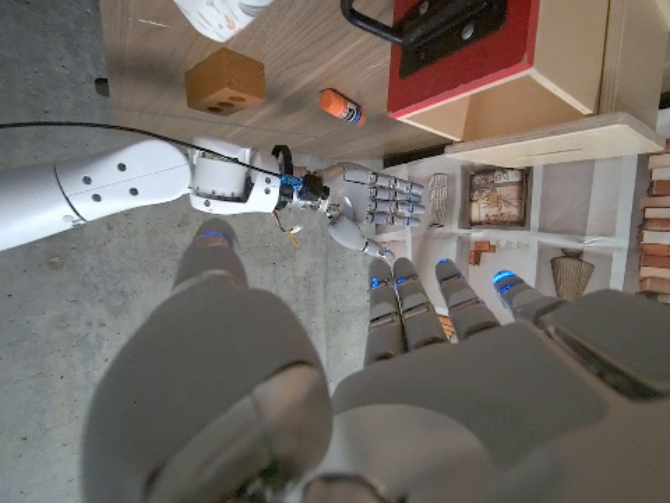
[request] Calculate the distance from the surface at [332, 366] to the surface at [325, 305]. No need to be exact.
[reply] ~22 cm
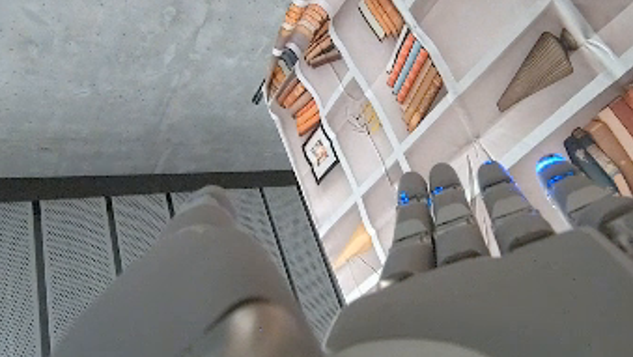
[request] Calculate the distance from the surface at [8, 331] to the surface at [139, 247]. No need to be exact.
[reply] ~39 cm
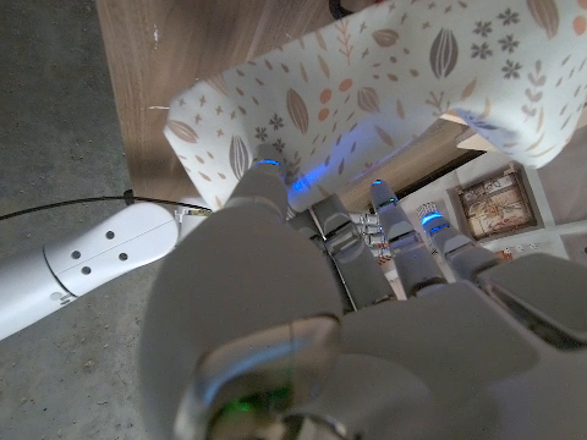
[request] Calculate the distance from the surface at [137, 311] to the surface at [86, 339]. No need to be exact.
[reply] ~11 cm
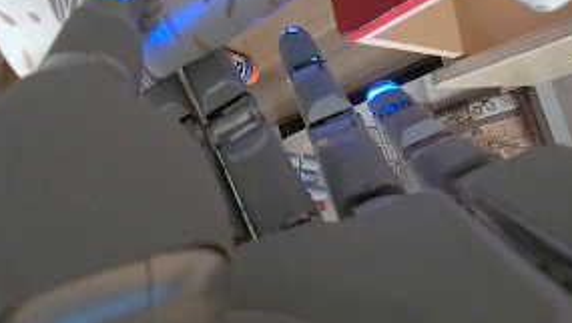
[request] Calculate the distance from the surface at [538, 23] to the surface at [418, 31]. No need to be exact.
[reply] ~6 cm
